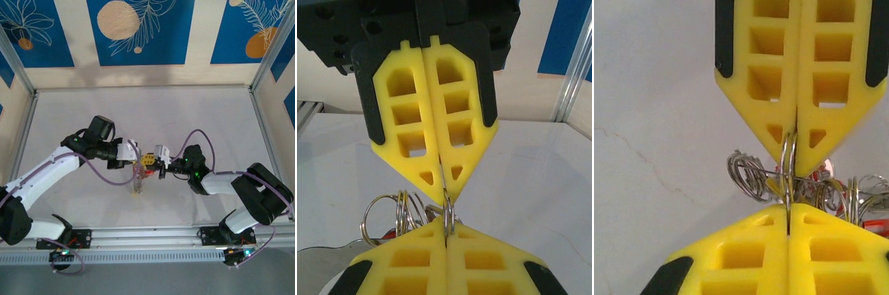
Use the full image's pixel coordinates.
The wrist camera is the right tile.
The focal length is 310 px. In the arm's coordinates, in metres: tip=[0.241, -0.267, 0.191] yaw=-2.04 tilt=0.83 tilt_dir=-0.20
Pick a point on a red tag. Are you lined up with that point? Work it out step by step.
Red tag: pixel (878, 225)
Going straight down, the gripper lands at: (850, 217)
Offset right in the image ≈ 0.022 m
Offset up in the image ≈ -0.006 m
Image right, in the arm's axes = (cos(yaw), sin(yaw)) = (cos(-2.04), sin(-2.04)) = (-0.452, -0.892)
Image up, in the arm's axes = (-sin(yaw), cos(yaw)) = (0.892, -0.452)
Move = offset right × image right + offset up × image up = 0.022 × (-0.452, -0.892) + (-0.006) × (0.892, -0.452) = (-0.015, -0.017) m
Target = tip + move = (0.241, -0.267) + (-0.015, -0.017) = (0.226, -0.284) m
Distance to move = √((-0.015)² + (-0.017)²) = 0.023 m
Lined up (within 0.02 m)? 0.023 ≥ 0.02, so no
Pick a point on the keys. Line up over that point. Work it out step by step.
Keys: pixel (870, 205)
Going straight down, the gripper lands at: (850, 217)
Offset right in the image ≈ 0.018 m
Offset up in the image ≈ 0.009 m
Image right, in the arm's axes = (cos(yaw), sin(yaw)) = (cos(-2.04), sin(-2.04)) = (-0.452, -0.892)
Image up, in the arm's axes = (-sin(yaw), cos(yaw)) = (0.892, -0.452)
Move = offset right × image right + offset up × image up = 0.018 × (-0.452, -0.892) + 0.009 × (0.892, -0.452) = (0.000, -0.020) m
Target = tip + move = (0.241, -0.267) + (0.000, -0.020) = (0.241, -0.287) m
Distance to move = √(0.000² + (-0.020)²) = 0.02000 m
Lined up before the move (within 0.02 m)? 0.02000 ≥ 0.02, so no
